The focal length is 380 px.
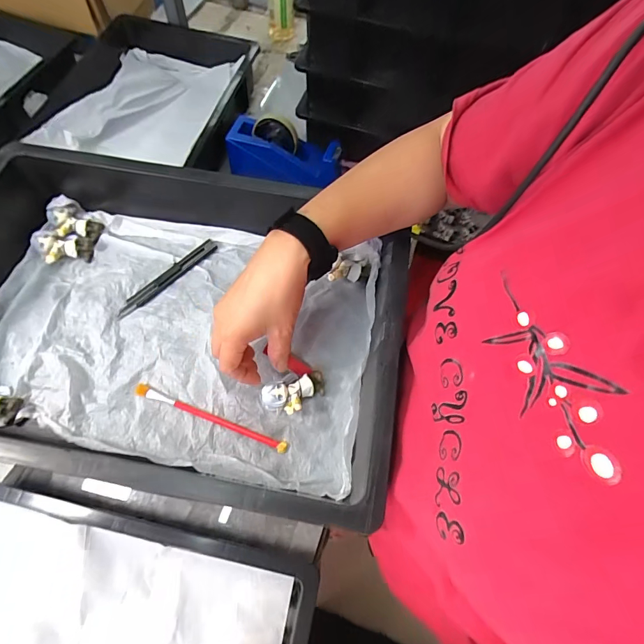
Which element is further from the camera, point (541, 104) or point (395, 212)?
point (395, 212)

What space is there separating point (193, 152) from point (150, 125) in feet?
0.487

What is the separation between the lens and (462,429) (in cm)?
22.9

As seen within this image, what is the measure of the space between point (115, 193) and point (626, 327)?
0.509 m

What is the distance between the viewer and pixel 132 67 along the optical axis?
0.721m

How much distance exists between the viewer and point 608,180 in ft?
0.654

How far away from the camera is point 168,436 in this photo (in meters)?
0.363

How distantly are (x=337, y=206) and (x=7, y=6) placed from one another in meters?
0.922

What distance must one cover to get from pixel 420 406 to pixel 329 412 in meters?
0.125

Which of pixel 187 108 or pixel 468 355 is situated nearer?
pixel 468 355

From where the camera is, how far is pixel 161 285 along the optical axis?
432 mm

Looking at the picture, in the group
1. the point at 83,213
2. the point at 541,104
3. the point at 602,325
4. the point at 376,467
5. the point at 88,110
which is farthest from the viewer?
the point at 88,110

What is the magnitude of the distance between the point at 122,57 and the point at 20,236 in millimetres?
472

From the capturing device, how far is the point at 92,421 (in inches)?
14.22

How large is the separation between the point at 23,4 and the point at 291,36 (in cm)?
53.0

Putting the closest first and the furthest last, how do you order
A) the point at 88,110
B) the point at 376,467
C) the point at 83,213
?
the point at 376,467, the point at 83,213, the point at 88,110

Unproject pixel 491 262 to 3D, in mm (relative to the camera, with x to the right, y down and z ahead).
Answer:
(108, -38, 249)

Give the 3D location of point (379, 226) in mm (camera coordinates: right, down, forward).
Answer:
(51, -86, 348)

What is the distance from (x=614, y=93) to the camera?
201mm

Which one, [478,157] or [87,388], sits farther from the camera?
[87,388]

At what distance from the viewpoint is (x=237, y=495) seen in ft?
0.886

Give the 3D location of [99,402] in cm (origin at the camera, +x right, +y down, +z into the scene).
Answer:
(-22.3, 8.1, 37.1)

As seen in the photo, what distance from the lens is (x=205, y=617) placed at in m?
0.412
